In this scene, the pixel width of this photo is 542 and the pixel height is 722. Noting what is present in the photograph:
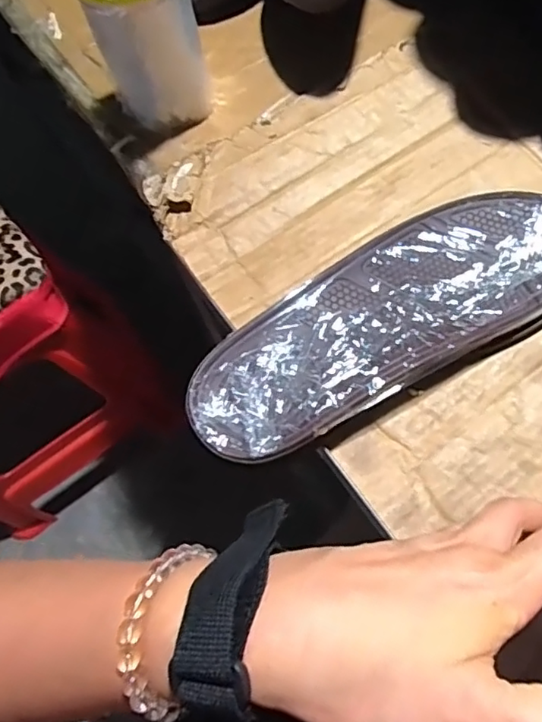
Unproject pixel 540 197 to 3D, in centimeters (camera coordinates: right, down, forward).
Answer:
(17.8, -10.8, 35.2)

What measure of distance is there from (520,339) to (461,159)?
5.84 inches

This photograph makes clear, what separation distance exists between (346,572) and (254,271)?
226 millimetres

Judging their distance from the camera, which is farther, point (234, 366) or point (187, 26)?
point (187, 26)

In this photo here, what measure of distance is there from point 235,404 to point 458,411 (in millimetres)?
131

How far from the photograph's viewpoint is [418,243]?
36.2cm

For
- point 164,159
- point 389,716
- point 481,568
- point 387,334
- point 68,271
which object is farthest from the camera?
point 68,271

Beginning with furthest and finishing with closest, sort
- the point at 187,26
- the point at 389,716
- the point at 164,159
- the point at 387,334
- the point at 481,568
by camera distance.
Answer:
1. the point at 164,159
2. the point at 187,26
3. the point at 387,334
4. the point at 481,568
5. the point at 389,716

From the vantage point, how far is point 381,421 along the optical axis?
33.5 cm

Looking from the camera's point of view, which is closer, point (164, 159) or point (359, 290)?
point (359, 290)

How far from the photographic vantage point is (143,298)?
3.650 feet

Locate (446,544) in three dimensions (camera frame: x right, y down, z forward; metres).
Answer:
(0.071, 0.073, 0.224)

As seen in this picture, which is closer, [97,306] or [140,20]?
[140,20]

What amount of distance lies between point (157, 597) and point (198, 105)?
0.341 meters

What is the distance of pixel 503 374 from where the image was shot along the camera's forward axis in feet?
1.097

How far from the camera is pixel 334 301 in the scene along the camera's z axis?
1.109 feet

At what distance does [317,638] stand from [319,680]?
12mm

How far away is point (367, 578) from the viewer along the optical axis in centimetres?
20.5

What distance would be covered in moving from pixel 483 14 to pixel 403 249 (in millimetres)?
290

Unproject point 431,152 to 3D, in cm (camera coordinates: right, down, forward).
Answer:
(12.0, -15.5, 40.4)

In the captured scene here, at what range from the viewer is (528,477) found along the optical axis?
0.312 metres

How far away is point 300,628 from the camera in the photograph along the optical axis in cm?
19.2

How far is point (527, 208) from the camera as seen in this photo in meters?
0.353
